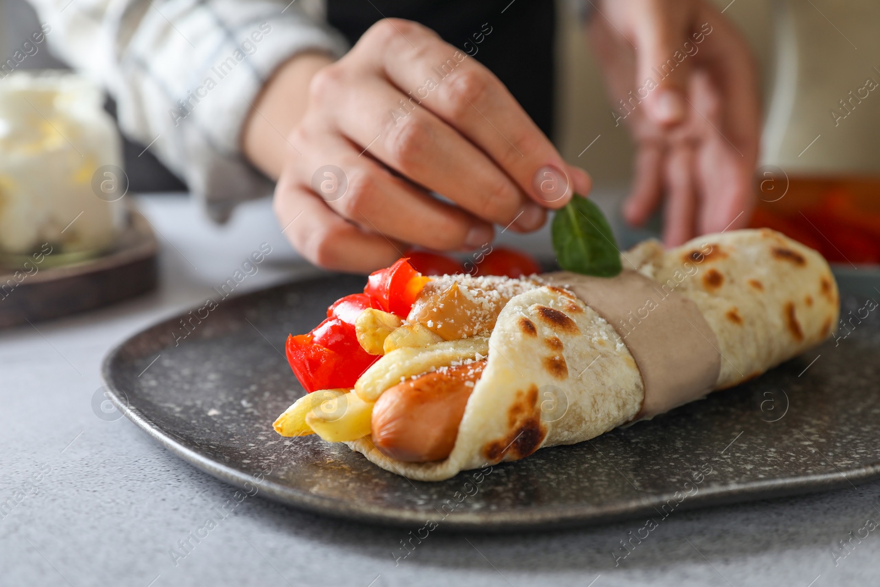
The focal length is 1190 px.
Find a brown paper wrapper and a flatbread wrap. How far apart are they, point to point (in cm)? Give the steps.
Brown paper wrapper: at (653, 335), depth ≈ 36.2 cm
Flatbread wrap: at (570, 352), depth ≈ 34.6 cm
Offset in the image plane ≈ 2.7 cm
Depth offset = 36.2 − 34.6 = 1.6 cm
Straight-line distance = √(offset in the image plane² + depth offset²) = √(2.7² + 1.6²) = 3.1 cm
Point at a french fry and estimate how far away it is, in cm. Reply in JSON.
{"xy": [300, 412], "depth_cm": 33.1}
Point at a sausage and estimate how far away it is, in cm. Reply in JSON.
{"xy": [423, 413], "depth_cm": 31.5}
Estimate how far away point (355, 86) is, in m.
0.413
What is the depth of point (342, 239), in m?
0.422
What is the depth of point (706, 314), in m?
0.383
